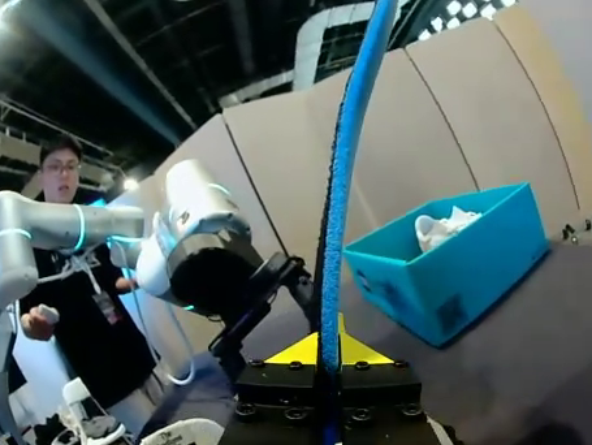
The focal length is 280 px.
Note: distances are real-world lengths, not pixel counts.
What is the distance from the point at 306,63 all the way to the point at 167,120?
10.435 ft

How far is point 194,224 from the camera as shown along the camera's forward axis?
0.305 m

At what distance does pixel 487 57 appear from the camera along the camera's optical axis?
139.5 centimetres

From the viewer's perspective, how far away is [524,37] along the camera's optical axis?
1155 millimetres

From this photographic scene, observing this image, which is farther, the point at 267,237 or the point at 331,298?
the point at 267,237

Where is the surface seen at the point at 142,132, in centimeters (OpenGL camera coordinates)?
(-370.2, 214.5, -554.6)

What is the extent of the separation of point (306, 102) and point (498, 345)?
191.5 cm

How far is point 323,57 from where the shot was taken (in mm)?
5406

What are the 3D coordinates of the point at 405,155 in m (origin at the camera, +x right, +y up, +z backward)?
(0.748, 0.475, -1.758)

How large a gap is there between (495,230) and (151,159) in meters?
7.242

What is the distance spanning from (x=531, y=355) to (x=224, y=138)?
1.805 metres

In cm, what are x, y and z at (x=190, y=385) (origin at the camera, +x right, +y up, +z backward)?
(-30.4, -43.7, -61.6)

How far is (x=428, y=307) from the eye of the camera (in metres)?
0.323

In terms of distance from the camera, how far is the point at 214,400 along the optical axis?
485 mm

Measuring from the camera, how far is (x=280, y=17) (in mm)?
4147

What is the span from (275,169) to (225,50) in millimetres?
4426

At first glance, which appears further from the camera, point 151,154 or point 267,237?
point 151,154

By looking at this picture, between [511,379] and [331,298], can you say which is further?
[511,379]

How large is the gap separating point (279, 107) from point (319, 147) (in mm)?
406

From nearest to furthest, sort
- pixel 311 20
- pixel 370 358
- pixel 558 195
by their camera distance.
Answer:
pixel 370 358 < pixel 558 195 < pixel 311 20

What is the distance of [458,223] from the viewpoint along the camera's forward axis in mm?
492

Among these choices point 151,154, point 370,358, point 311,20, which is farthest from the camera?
point 151,154

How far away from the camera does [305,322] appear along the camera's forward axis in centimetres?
71.3
